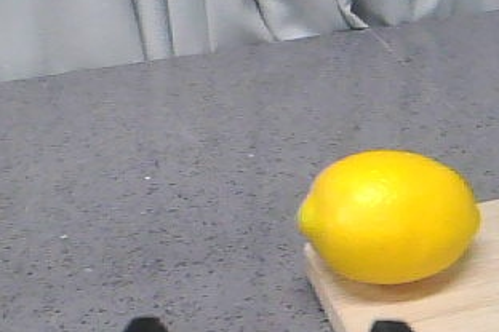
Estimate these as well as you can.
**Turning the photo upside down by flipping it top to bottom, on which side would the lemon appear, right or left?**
Right

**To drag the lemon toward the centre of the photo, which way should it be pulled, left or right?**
Left

